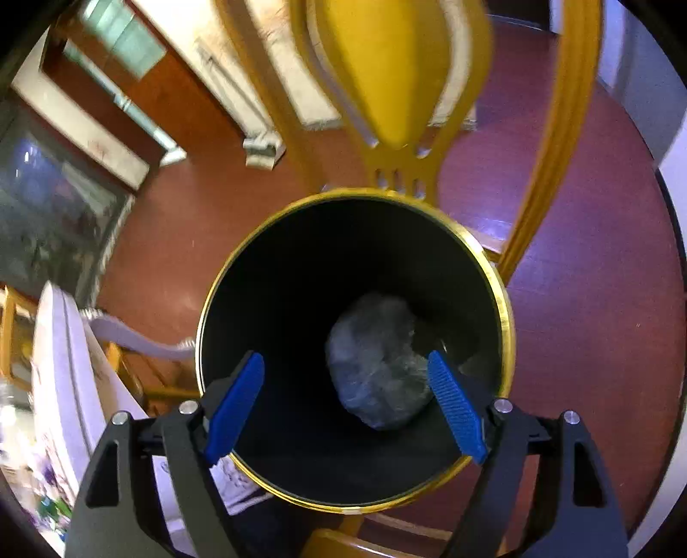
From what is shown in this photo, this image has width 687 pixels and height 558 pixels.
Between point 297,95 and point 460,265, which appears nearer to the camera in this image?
point 460,265

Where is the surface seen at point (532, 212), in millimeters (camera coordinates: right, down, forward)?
(205, -78, 232)

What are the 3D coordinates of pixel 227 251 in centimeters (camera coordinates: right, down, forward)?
(-58.6, -15.6, 118.1)

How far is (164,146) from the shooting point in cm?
205.8

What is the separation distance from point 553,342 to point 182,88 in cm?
217.1

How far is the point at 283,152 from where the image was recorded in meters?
1.291

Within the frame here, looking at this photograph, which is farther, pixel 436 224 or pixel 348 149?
pixel 348 149

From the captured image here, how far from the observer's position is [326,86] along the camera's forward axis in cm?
25.4

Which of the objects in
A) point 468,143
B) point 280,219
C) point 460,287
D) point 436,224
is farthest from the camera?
point 468,143

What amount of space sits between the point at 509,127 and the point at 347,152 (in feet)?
2.711

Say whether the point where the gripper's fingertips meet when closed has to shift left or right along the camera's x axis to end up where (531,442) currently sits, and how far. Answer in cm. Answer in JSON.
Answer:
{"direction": "right", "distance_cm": 5.8}

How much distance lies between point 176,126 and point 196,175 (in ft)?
1.464

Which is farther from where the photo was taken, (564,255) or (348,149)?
(348,149)

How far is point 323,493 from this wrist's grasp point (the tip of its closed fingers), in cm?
10.7

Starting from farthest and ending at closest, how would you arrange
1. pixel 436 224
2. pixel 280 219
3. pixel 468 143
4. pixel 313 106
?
pixel 313 106
pixel 468 143
pixel 280 219
pixel 436 224

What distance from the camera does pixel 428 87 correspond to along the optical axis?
19.7cm

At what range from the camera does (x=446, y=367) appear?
0.323 ft

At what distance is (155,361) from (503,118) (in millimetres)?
2244

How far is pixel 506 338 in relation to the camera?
0.432ft

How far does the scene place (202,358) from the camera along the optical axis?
193 millimetres

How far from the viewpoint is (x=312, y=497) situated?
0.127 metres

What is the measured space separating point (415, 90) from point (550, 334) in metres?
0.822

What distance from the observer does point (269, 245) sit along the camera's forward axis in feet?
0.772

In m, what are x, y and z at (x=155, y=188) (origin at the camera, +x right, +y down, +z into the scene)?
(-1.786, -0.884, 1.845)

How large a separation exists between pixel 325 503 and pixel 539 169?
0.324 m

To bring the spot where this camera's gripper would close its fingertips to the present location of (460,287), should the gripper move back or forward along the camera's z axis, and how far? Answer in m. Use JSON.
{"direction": "forward", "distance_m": 0.067}

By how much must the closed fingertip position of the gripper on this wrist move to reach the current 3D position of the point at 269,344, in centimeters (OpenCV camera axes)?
(-8.8, 3.1, 14.6)
